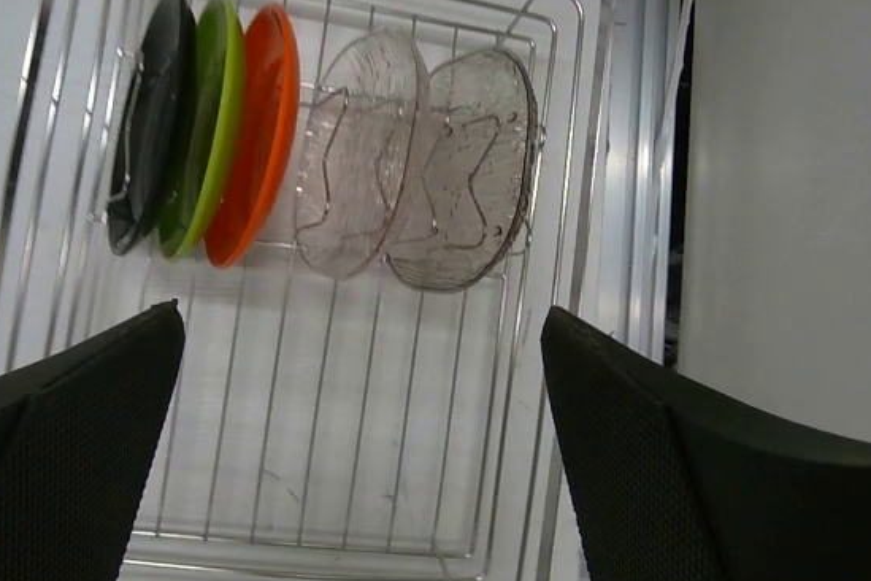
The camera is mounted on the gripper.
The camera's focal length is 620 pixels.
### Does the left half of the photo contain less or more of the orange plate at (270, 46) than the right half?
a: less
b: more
b

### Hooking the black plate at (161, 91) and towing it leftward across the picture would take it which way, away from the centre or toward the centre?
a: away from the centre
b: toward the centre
a

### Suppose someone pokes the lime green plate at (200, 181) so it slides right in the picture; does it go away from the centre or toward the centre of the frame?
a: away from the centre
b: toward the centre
b

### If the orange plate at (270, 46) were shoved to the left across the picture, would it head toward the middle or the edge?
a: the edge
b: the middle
a

